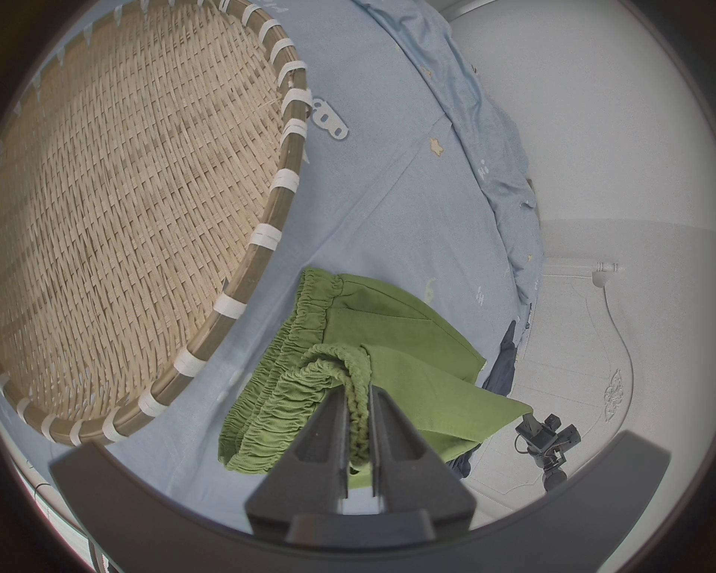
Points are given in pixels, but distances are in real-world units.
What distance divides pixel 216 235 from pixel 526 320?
1173mm

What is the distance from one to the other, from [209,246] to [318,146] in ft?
0.418

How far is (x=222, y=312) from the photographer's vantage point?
5.9 cm

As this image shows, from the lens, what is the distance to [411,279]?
23.2 centimetres

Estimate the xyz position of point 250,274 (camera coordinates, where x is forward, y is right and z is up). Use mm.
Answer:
(65, -39, 4)

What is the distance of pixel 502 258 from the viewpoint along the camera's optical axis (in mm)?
455

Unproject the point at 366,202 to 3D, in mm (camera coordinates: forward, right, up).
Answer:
(185, 9, 85)

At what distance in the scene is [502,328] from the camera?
525 millimetres

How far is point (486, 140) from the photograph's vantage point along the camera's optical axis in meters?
0.305

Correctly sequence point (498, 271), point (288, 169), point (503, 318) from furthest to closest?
point (503, 318), point (498, 271), point (288, 169)

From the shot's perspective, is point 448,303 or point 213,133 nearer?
point 213,133

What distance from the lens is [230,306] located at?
0.061 metres

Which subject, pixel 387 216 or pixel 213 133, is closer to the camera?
pixel 213 133

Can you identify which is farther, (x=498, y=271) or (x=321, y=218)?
(x=498, y=271)

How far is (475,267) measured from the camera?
0.349 metres

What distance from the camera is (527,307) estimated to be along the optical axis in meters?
0.774

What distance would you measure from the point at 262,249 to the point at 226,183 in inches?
3.12

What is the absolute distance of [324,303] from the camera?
15.6 cm

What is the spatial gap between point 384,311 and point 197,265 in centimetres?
16.3

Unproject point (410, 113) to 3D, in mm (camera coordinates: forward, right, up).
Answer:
(217, 77, 253)

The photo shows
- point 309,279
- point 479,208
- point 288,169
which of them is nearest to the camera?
point 288,169

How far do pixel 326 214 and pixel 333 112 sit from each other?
114mm
